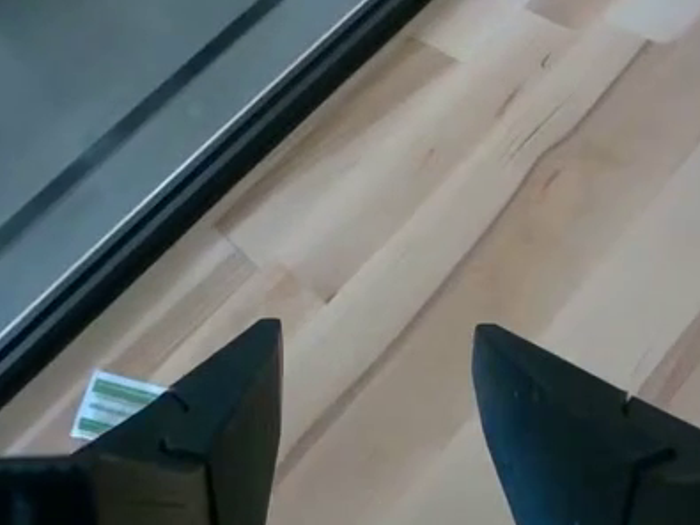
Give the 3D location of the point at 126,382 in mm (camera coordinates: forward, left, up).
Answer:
(295, 116, -62)

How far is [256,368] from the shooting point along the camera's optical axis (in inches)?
3.33

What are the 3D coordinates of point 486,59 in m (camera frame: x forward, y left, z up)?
(0.339, -0.080, 0.120)

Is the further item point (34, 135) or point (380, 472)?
point (34, 135)

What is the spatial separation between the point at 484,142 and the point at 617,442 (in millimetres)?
267

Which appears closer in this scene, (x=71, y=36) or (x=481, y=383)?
(x=481, y=383)

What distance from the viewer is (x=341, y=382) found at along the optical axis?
27.3 centimetres

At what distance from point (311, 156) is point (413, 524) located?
20.1 centimetres

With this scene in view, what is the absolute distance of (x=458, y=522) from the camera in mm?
237

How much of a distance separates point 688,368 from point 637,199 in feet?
0.273

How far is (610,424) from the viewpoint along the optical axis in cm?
6.9

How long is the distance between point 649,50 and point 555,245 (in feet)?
0.437

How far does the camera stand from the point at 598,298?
10.41 inches

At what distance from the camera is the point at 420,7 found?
0.365m

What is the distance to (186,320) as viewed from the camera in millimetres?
305

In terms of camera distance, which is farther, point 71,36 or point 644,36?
point 71,36

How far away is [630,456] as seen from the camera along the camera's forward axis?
2.45 inches
